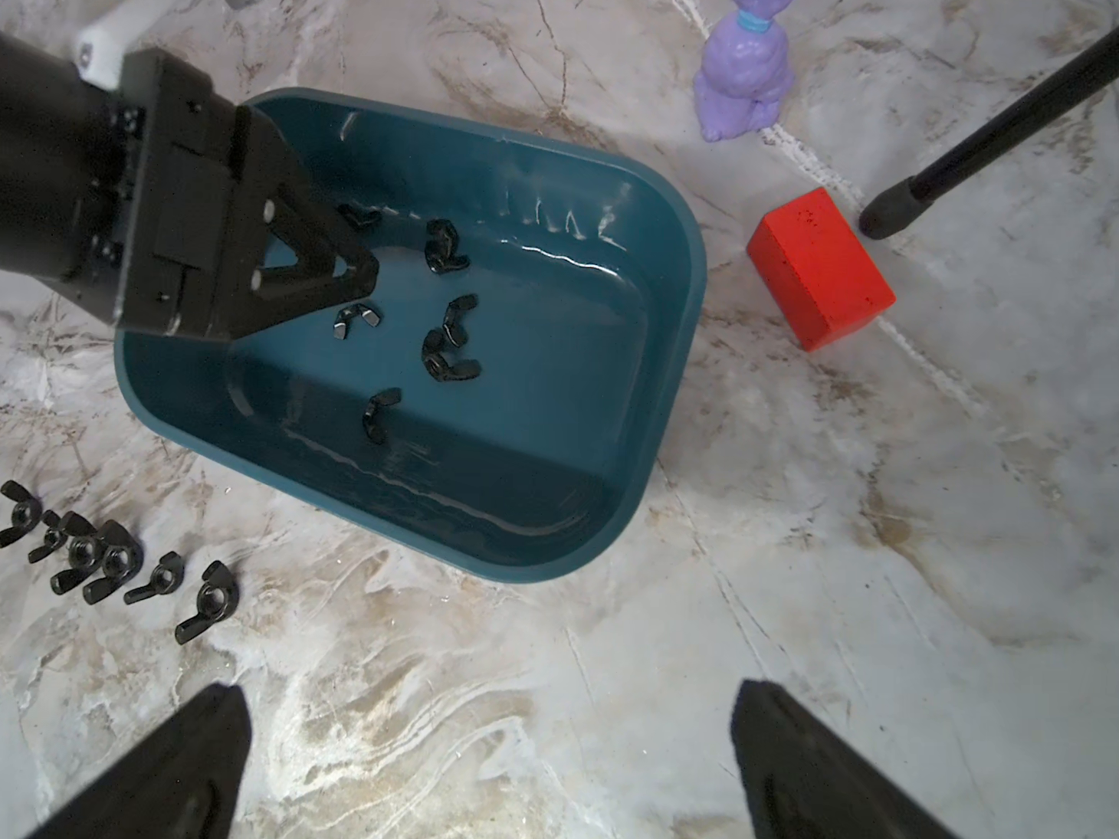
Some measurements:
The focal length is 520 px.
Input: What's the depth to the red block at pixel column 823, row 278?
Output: Approximately 22.0 centimeters
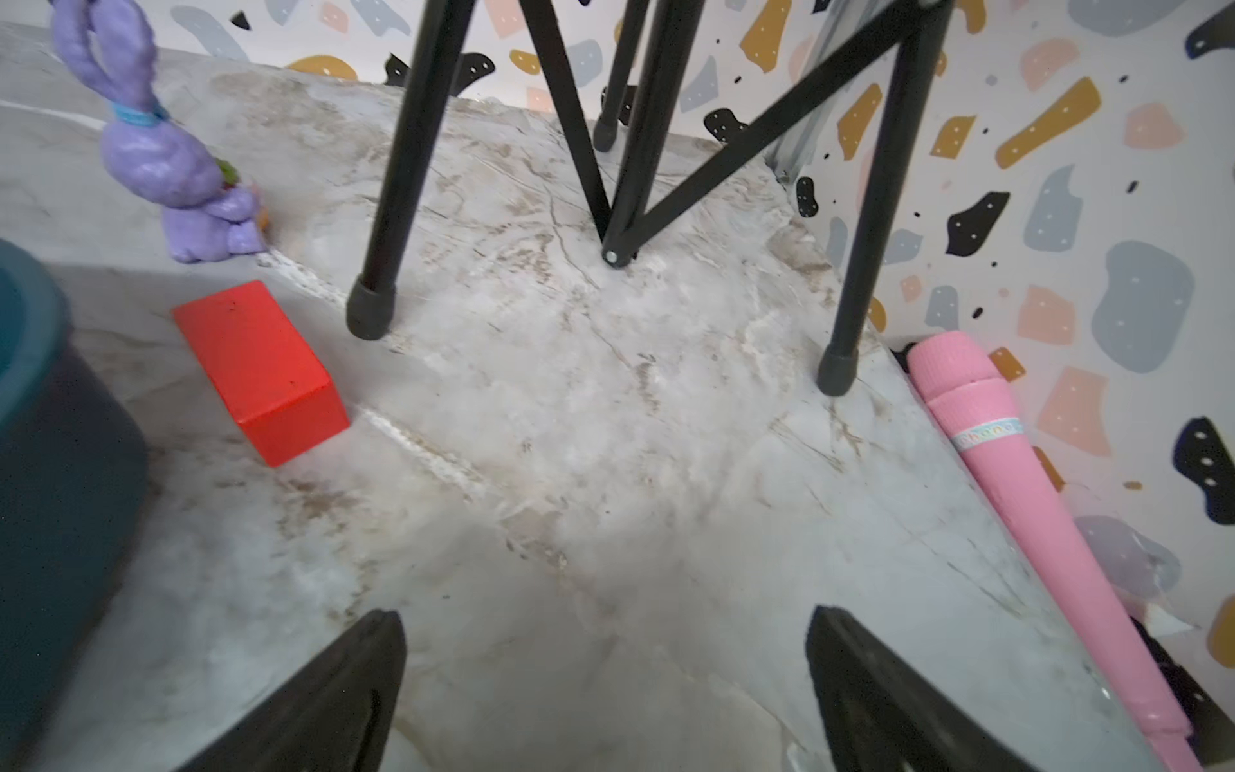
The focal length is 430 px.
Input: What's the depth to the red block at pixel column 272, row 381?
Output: Approximately 14.2 centimeters
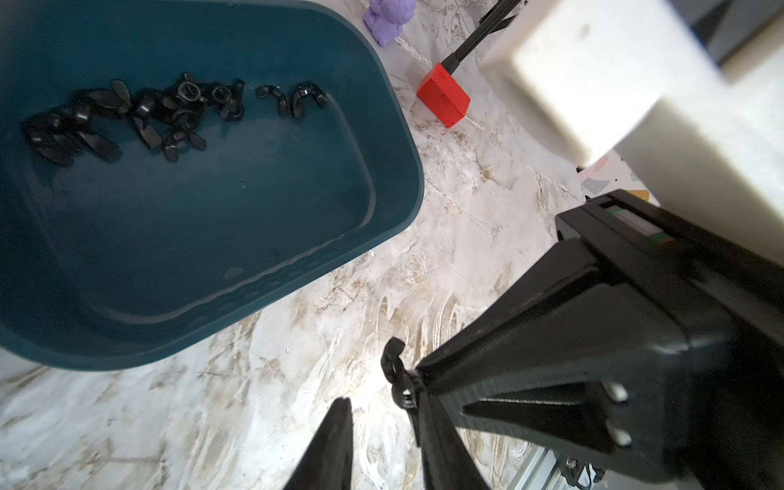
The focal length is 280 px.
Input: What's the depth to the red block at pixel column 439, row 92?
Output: Approximately 30.9 centimeters
